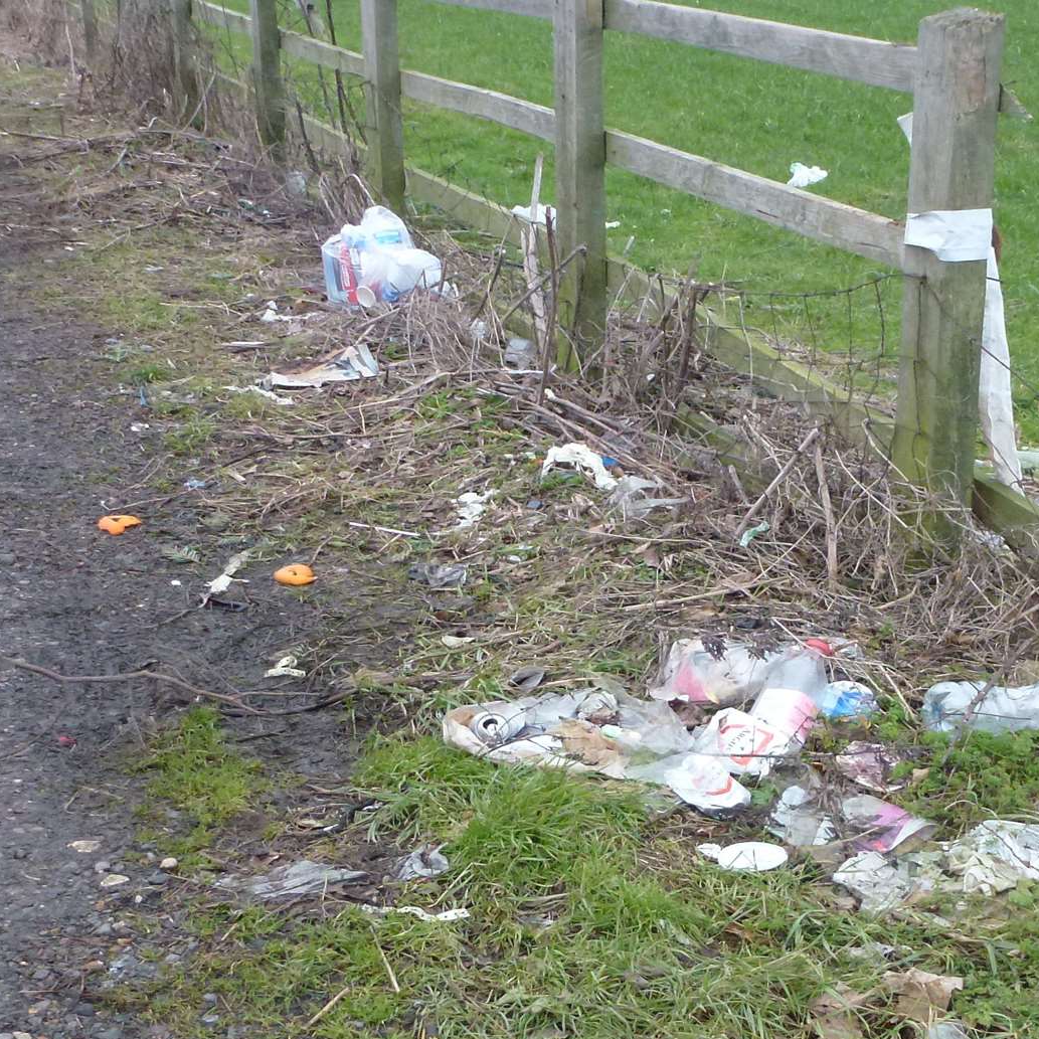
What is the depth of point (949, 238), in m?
4.027
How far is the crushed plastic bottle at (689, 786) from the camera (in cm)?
351.0
